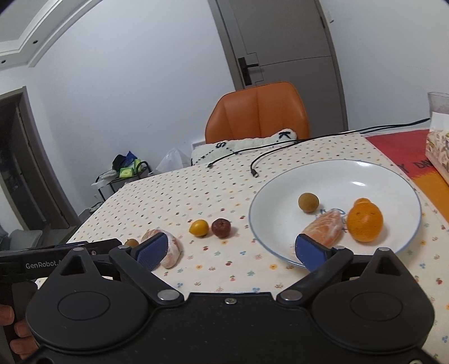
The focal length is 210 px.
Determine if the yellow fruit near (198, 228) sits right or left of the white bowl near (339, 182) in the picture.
Left.
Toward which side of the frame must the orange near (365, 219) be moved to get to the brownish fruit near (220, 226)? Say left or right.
Left.
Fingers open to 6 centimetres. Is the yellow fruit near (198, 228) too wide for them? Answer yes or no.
No.
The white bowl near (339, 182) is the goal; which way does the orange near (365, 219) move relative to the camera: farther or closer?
Farther.
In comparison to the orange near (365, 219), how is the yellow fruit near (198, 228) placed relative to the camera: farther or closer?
Farther.
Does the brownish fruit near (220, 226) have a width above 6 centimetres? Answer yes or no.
No.
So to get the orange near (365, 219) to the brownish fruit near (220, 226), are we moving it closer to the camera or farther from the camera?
Farther.
